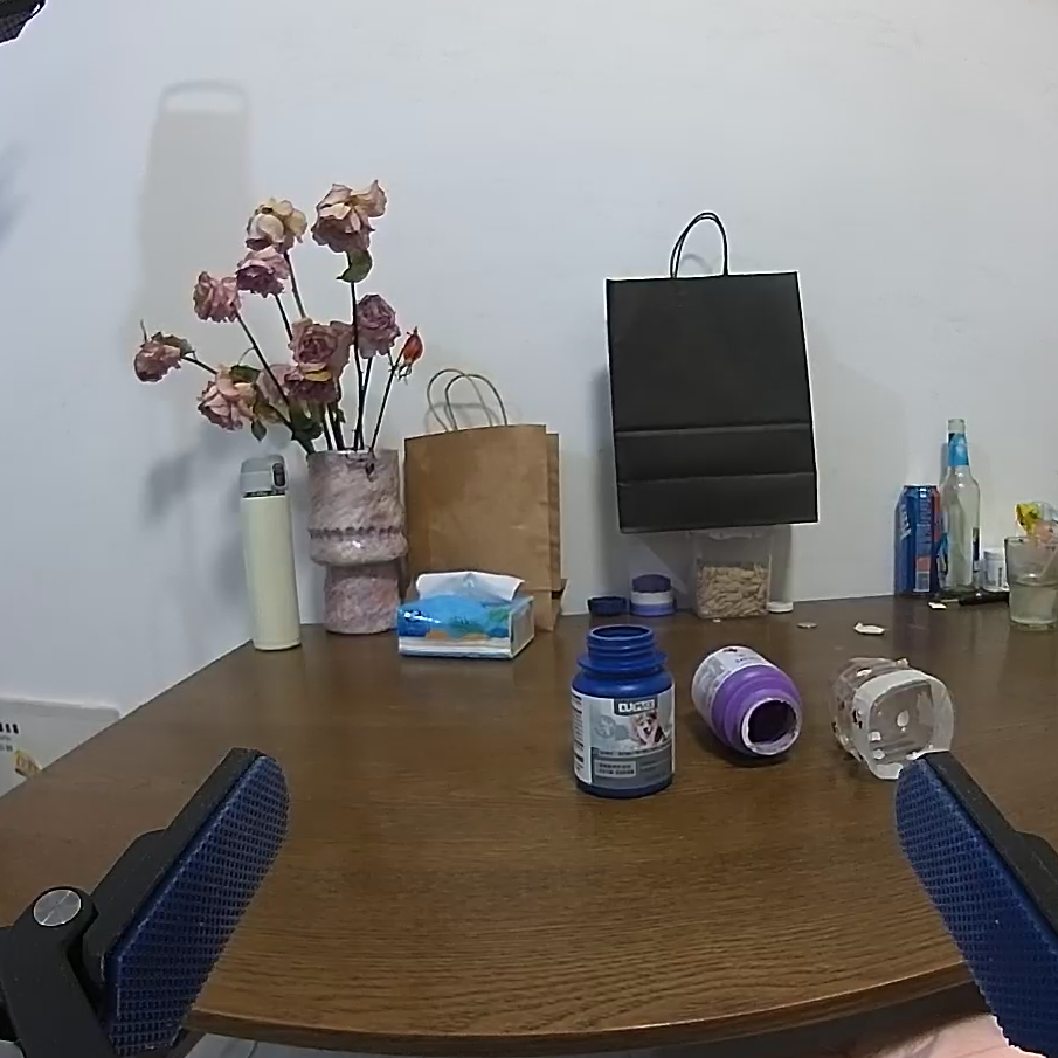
### Would a finger opening of 20 cm be wide enough for the dark blue bottle?
yes

### Versus the purple cup, is the white flask closer or farther in camera depth?
farther

### Assuming the camera doesn't move, which way should the purple cup be pushed sideways so it sits in the horizontal centre of the image?
left

### Hey, how would you shift the tissue box near column 467, row 617 so it ends up where the dark blue bottle near column 624, row 711 is? Use the camera's left/right, up/down and forward/back. Use cm. Roughly is fine.
right by 15, down by 2, back by 35

### Which way, left or right, should the white flask be dragged across the image to reach the tissue box near column 467, row 617?
right

